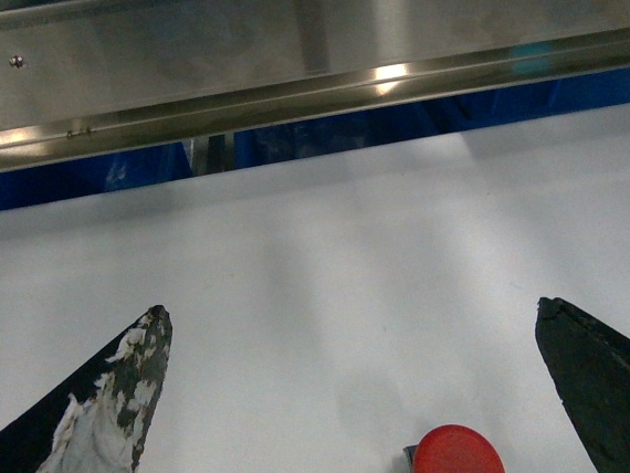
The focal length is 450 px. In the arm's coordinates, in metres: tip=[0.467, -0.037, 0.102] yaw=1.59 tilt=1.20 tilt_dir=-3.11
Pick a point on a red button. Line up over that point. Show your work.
Red button: pixel (452, 450)
Going straight down, the gripper lands at: (359, 464)
Offset right in the image ≈ 0.039 m
Offset up in the image ≈ -0.007 m (measured in the arm's xy plane; from this camera angle, the point appears above the landing spot)
Image right, in the arm's axes = (cos(yaw), sin(yaw)) = (cos(1.59), sin(1.59)) = (-0.019, 1.000)
Image up, in the arm's axes = (-sin(yaw), cos(yaw)) = (-1.000, -0.019)
Move = offset right × image right + offset up × image up = 0.039 × (-0.019, 1.000) + (-0.007) × (-1.000, -0.019) = (0.006, 0.039) m
New position = tip + move = (0.467, -0.037) + (0.006, 0.039) = (0.473, 0.002) m
Length of the move = √(0.006² + 0.039²) = 0.039 m
Lined up before the move (within 0.02 m)? 0.039 ≥ 0.02, so no
